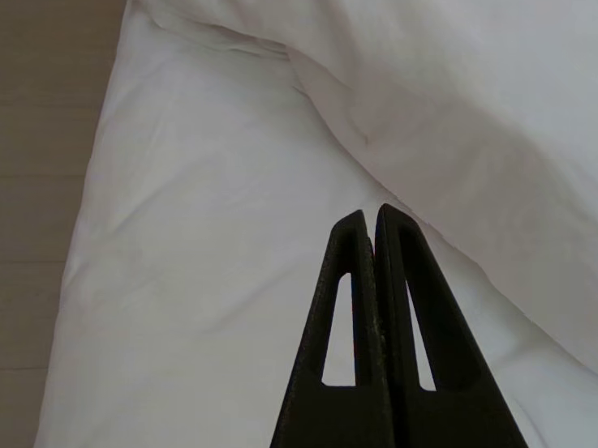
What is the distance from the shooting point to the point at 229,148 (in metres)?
0.383

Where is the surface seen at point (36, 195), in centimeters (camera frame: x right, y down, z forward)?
(-48.9, -5.2, 101.4)

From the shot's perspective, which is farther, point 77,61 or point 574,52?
point 77,61

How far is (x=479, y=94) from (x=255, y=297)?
167 millimetres

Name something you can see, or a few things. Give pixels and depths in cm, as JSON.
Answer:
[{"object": "bare sheet", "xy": [195, 275], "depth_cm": 32.5}]

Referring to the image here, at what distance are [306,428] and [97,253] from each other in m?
0.310

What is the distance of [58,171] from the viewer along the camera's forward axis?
3.441 feet

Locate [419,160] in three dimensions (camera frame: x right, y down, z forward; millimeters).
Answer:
(66, -35, 286)

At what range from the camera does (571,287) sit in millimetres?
259

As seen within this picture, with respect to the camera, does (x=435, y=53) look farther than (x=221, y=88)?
No

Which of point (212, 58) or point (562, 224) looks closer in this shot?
point (562, 224)

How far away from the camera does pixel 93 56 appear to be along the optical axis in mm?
1224

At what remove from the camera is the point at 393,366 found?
88 millimetres

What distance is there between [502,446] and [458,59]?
0.760 feet

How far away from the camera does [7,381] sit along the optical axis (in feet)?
2.678

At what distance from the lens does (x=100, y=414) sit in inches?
11.25

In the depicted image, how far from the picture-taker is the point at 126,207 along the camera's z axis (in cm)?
36.9

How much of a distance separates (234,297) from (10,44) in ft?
3.852
